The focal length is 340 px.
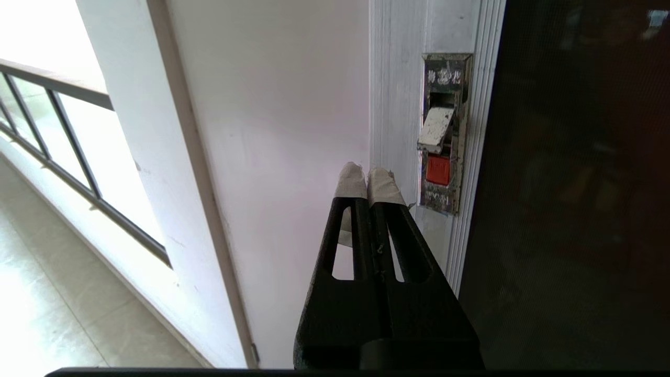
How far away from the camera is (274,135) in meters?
0.623

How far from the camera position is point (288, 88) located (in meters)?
0.551

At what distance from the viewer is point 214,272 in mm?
1034

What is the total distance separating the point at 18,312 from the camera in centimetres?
204.0

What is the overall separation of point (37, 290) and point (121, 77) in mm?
2109

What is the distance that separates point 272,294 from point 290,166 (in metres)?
0.428

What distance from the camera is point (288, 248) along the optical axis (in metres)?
0.755

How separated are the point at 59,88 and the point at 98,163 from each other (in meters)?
0.377

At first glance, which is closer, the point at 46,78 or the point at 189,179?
the point at 189,179

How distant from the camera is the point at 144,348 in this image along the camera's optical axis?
1.756m

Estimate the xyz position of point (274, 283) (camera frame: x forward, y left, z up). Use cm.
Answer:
(87.4, 15.9, -24.3)

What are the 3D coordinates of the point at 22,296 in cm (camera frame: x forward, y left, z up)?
(215.3, 200.2, -68.7)

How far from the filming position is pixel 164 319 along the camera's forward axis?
5.996 ft

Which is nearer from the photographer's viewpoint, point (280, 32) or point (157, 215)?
point (280, 32)

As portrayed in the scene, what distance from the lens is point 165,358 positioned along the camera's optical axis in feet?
5.567

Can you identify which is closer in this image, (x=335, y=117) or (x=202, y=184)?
(x=335, y=117)

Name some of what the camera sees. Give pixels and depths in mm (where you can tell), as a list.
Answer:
- balcony railing (52,131): 2131 mm
- latch (440,133)

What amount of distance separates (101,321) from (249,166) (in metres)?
1.866
